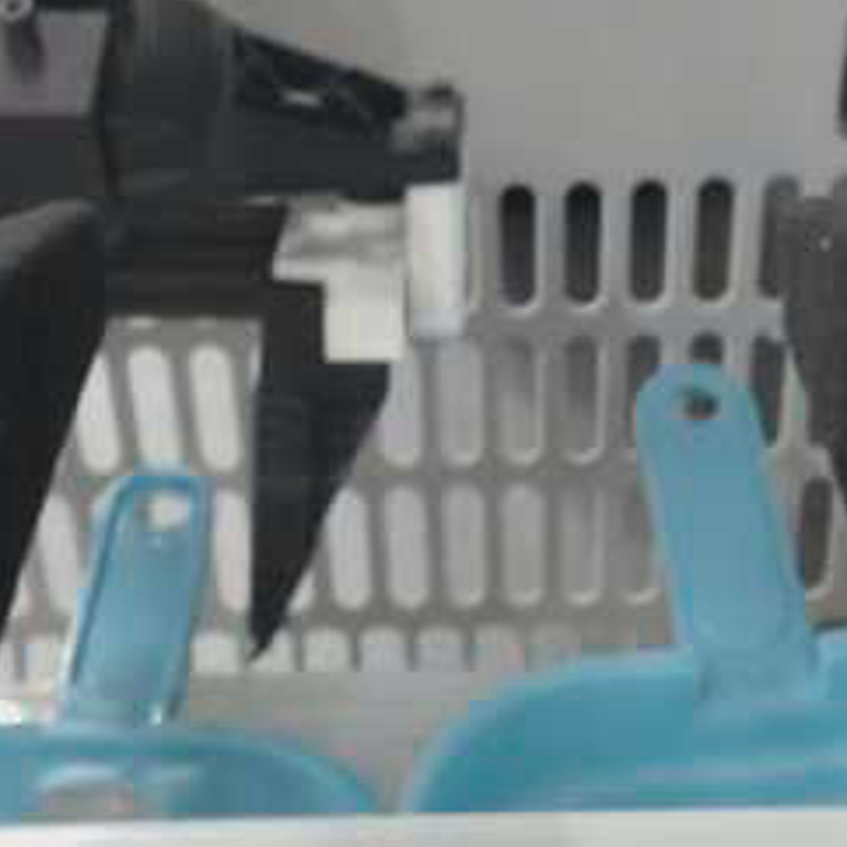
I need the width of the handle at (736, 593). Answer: 2.1cm, roughly.
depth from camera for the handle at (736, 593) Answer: Close to 39.2cm.
